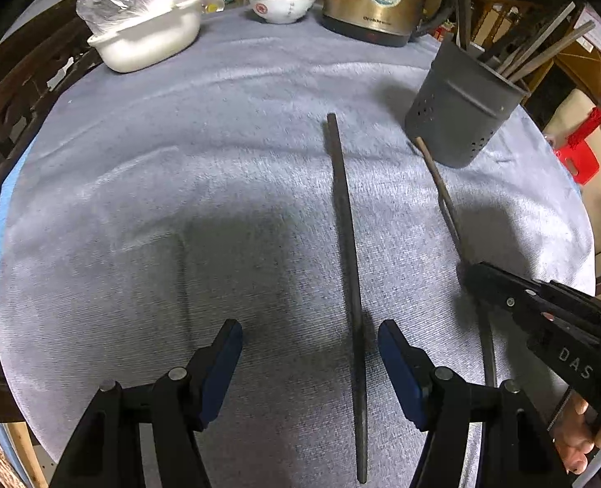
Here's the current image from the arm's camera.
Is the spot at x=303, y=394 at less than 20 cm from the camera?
Yes

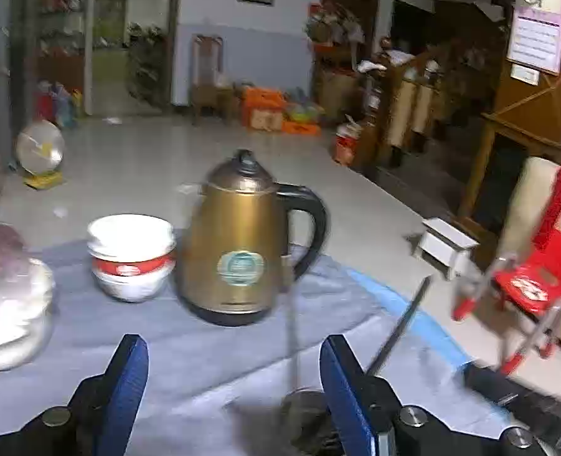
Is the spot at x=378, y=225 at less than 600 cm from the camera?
Yes

